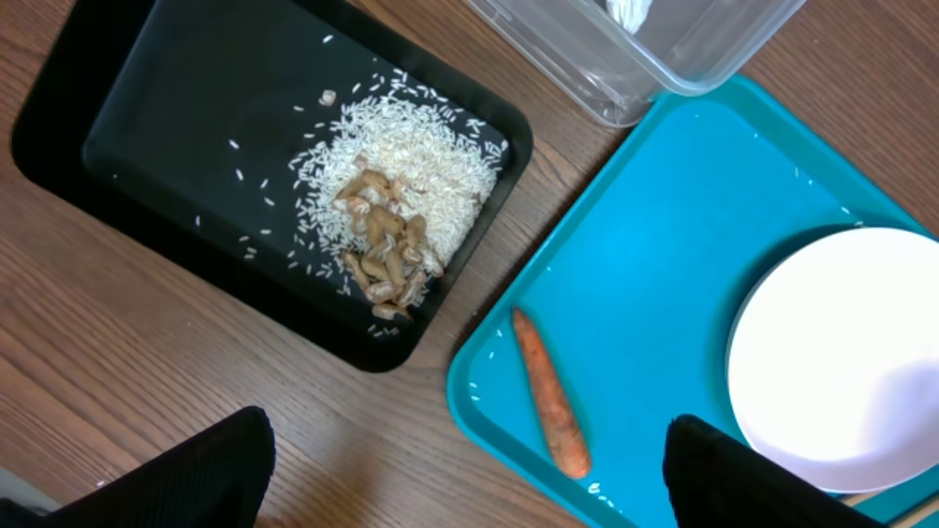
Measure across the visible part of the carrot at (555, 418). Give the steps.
True span: about 12.0 cm
Edges: (513, 313), (579, 476)
Span in pixels = sqrt((579 - 513)^2 + (476 - 313)^2) = 176 px
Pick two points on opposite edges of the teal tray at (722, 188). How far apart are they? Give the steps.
True span: about 30.1 cm
Edges: (527, 477), (817, 138)
Span in pixels = sqrt((817 - 527)^2 + (477 - 138)^2) = 446 px
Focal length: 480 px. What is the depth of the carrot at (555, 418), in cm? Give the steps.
Depth = focal length * true span / span in pixels = 480 * 12.0 / 176 = 32.7 cm
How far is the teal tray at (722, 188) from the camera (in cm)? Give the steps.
Depth = focal length * true span / span in pixels = 480 * 30.1 / 446 = 32.4 cm
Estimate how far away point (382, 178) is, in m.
0.308
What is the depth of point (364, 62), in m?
0.311
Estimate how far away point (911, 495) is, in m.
0.357
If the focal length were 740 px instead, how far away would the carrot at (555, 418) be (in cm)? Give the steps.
Depth = focal length * true span / span in pixels = 740 * 12.0 / 176 = 50.5 cm
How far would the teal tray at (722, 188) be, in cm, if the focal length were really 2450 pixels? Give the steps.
Depth = focal length * true span / span in pixels = 2450 * 30.1 / 446 = 165.3 cm
